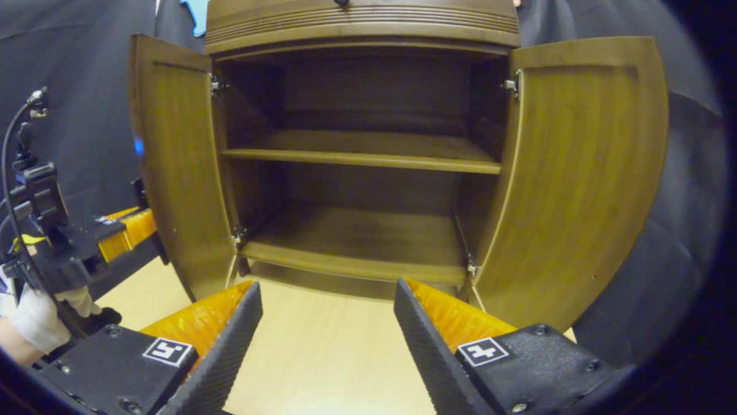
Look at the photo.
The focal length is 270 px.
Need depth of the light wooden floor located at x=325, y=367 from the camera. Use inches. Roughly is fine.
17 in, roughly.
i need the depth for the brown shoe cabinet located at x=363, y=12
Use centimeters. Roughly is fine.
30 cm or so.
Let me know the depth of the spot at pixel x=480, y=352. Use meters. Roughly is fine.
0.08 m, roughly.
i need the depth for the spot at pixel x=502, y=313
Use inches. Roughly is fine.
Approximately 15 in.
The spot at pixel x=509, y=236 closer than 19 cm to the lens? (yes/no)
No.
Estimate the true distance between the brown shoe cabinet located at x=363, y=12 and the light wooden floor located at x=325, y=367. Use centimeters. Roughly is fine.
Roughly 71 cm in a straight line.
